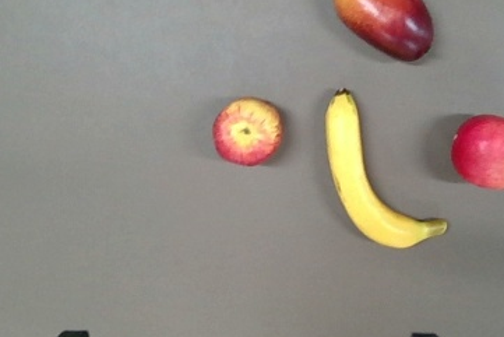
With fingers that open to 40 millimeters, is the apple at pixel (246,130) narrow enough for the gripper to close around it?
no

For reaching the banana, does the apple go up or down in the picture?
down

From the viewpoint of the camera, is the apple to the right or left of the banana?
left

